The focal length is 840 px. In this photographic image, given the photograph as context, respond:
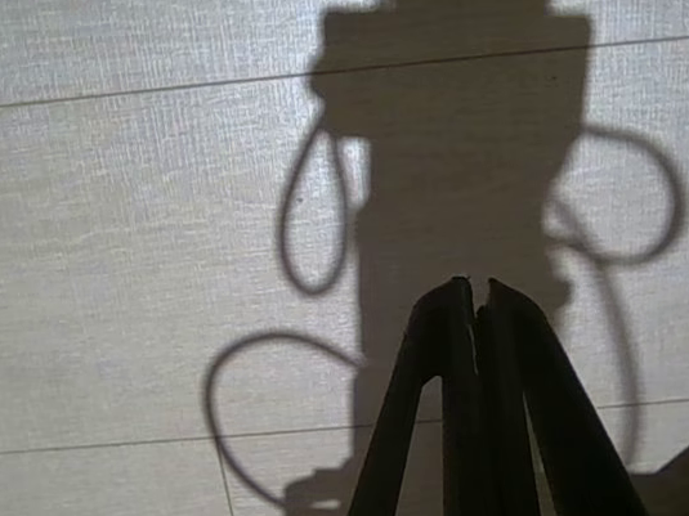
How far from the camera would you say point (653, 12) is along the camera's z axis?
15.82 inches

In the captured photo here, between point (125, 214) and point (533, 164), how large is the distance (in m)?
0.213

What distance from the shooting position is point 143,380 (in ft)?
1.586

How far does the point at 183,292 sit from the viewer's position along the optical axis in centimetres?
46.4

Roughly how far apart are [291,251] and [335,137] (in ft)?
0.213

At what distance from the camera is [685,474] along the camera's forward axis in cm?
47.2

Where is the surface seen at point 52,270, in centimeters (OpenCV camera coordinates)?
(-15.7, 0.8, 46.8)

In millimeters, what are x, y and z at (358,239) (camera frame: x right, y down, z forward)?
(8, -9, 446)

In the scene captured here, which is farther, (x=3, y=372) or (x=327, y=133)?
(x=3, y=372)

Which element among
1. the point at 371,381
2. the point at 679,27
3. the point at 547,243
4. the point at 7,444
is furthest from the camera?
the point at 7,444

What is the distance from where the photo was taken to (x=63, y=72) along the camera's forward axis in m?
0.435

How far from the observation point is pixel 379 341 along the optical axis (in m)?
0.462

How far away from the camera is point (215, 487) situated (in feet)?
1.649

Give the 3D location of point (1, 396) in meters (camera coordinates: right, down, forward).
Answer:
(-0.199, 0.082, 0.497)

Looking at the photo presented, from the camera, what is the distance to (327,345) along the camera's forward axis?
466 mm

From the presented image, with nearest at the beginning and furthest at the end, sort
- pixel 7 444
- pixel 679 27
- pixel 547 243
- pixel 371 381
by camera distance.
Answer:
pixel 679 27 → pixel 547 243 → pixel 371 381 → pixel 7 444

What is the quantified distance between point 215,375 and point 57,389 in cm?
9.4

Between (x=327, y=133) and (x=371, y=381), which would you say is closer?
(x=327, y=133)

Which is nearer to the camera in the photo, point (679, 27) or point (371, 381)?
point (679, 27)

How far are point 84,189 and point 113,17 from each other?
0.288ft

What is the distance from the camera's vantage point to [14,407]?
49.8 cm

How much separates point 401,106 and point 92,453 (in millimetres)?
274

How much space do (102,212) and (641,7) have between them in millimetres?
288
